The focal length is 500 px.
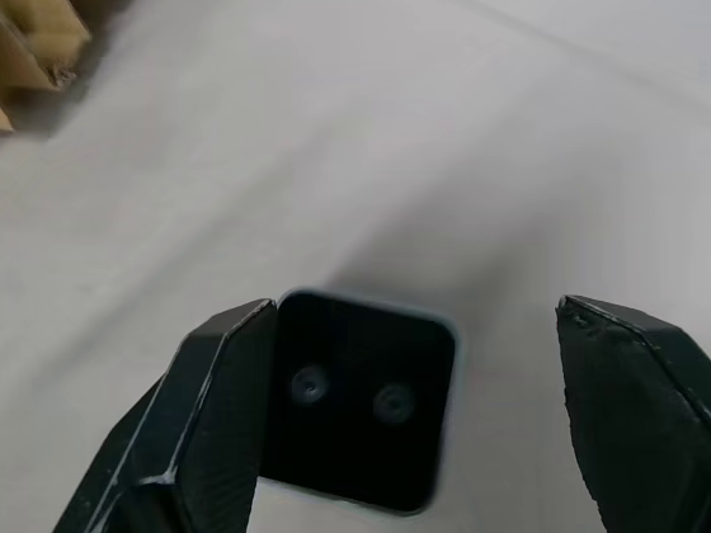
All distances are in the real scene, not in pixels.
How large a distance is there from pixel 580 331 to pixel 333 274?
6.9cm

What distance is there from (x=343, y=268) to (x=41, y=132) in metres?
0.115

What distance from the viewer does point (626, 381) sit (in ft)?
0.232

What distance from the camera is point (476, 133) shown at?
165mm

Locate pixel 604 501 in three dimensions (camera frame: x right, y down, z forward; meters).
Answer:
(0.039, 0.037, 0.075)

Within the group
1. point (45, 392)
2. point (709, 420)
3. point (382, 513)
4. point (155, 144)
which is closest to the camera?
point (709, 420)

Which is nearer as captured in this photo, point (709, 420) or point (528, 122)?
point (709, 420)

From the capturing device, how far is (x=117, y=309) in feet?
0.450

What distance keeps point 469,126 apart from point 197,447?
13.9 centimetres

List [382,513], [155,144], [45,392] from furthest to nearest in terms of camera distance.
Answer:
[155,144], [45,392], [382,513]

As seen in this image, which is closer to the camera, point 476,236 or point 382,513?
point 382,513

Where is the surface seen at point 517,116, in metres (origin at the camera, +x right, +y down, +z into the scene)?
(0.055, -0.051, 0.169)

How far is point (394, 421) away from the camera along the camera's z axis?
9.8 centimetres

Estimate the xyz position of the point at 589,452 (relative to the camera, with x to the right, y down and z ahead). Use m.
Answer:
(0.039, 0.031, 0.081)

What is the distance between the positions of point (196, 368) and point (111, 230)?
100 mm

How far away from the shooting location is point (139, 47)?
18.6cm

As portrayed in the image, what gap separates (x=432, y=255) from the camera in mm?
140

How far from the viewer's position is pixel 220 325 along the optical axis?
0.079 m

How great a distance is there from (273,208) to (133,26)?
4.03 inches

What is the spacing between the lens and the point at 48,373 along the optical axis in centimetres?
12.9

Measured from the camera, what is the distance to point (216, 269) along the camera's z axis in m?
0.141

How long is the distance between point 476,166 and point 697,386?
107 millimetres
